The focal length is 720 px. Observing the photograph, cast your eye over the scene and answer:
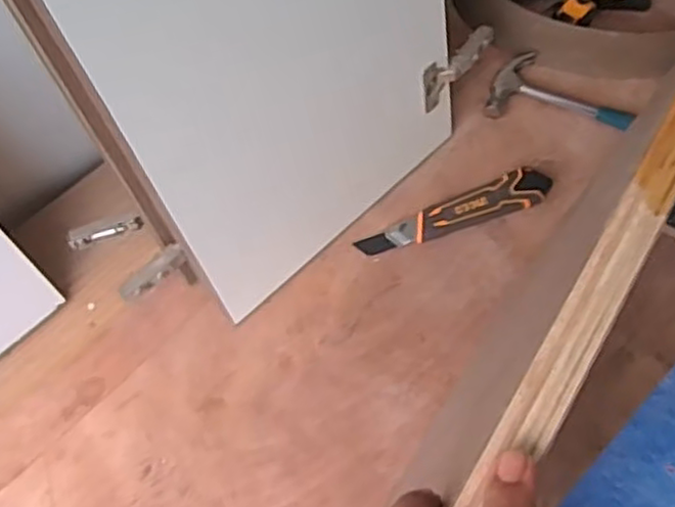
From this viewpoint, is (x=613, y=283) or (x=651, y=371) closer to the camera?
(x=613, y=283)

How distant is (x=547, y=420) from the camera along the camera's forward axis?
0.888 feet

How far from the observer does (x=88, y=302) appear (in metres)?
0.77

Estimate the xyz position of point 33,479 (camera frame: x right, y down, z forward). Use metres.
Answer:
(-0.293, 0.218, 0.691)

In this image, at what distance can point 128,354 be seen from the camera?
2.440 ft

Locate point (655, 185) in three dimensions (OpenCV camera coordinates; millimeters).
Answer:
(138, -30, 312)

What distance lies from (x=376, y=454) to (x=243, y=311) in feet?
0.66

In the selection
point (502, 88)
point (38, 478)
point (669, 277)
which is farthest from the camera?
point (502, 88)

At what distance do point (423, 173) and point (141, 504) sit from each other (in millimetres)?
466

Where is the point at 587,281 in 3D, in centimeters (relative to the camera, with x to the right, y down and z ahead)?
(10.2, 1.2, 29.4)

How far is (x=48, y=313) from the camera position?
2.463ft

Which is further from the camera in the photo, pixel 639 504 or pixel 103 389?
pixel 639 504

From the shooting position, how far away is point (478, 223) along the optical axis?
32.15 inches

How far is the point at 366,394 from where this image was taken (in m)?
0.74

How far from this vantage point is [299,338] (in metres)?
0.76

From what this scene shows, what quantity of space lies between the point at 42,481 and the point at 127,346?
0.496 feet

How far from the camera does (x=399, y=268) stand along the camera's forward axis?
790mm

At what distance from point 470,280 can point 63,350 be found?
440 mm

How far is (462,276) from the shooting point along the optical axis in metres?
0.79

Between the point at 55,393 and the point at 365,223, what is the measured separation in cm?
37.5

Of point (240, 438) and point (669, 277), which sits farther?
point (669, 277)

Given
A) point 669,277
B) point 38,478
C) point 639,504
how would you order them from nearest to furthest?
point 38,478
point 669,277
point 639,504

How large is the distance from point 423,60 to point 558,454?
41.5 cm
